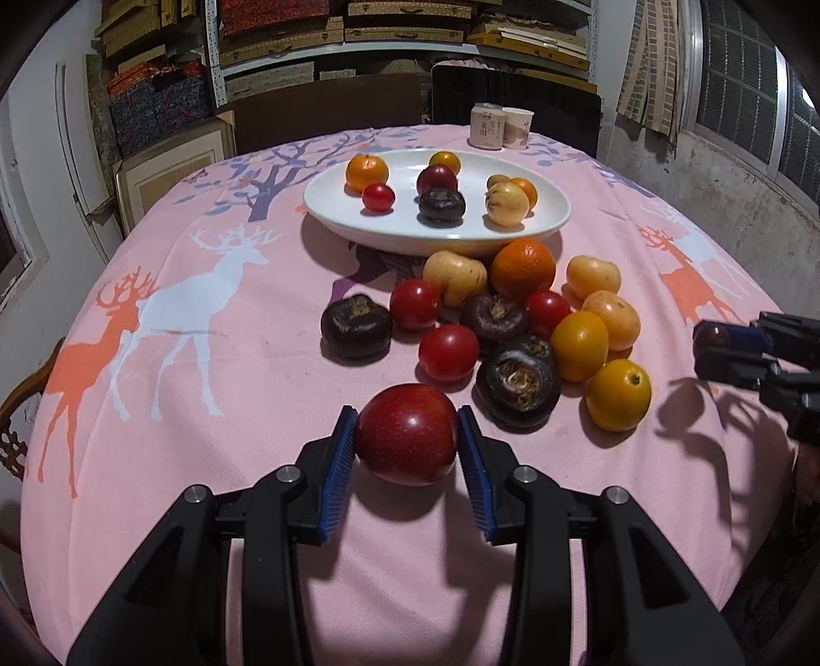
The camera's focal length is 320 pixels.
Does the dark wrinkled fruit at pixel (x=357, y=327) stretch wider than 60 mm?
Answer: nope
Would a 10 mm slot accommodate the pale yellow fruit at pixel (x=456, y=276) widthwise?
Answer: nope
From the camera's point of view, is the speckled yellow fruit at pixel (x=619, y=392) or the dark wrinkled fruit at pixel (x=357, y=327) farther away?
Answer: the dark wrinkled fruit
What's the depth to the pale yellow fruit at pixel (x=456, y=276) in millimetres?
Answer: 182 mm
